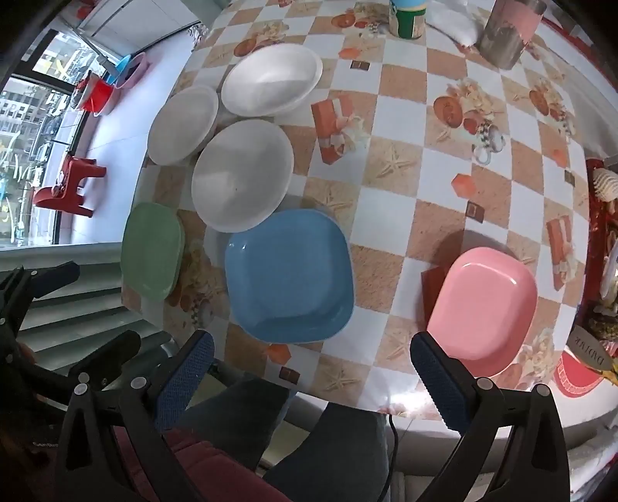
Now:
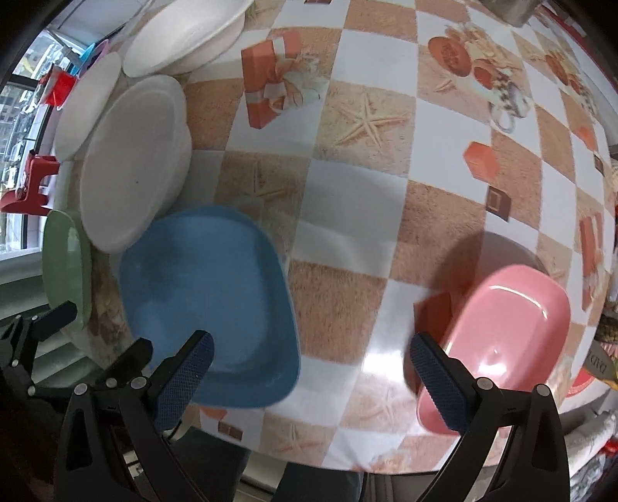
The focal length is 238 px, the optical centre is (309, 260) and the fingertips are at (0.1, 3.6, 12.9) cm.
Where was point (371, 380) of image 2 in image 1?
[395, 326]
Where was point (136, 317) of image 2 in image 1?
[235, 283]
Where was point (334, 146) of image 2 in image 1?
[374, 178]
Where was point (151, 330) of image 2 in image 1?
[245, 291]
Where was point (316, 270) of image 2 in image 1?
[363, 250]
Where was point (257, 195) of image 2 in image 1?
[329, 205]
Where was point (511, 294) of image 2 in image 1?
[485, 268]
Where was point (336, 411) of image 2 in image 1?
[371, 351]
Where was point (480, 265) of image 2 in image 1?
[462, 250]
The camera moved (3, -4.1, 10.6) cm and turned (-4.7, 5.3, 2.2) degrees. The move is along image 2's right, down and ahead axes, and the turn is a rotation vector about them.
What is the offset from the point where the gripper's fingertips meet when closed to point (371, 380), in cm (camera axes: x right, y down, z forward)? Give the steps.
In image 1: (395, 326)
Lens distortion: too large to triangulate
Estimated depth ~ 15.6 cm
Right of the camera ~ 4.6 cm
Down from the camera ~ 8.9 cm
From the fingertips = (right, down, depth) - fingertips = (4.6, 8.9, 15.6) - (0.1, 3.6, 12.9) = (4.5, 5.3, 2.7) cm
Would closing now pinch that exact spot? no
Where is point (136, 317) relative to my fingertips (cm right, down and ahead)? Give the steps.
In image 1: (235, 283)
Lens distortion: too large to triangulate
Estimated depth ~ 15.5 cm
Right of the camera ~ -14.4 cm
Down from the camera ~ 4.8 cm
From the fingertips = (right, down, depth) - fingertips = (-14.4, 4.8, 15.5) - (0.1, 3.6, 12.9) = (-14.5, 1.2, 2.6) cm
Would closing now pinch that exact spot? no
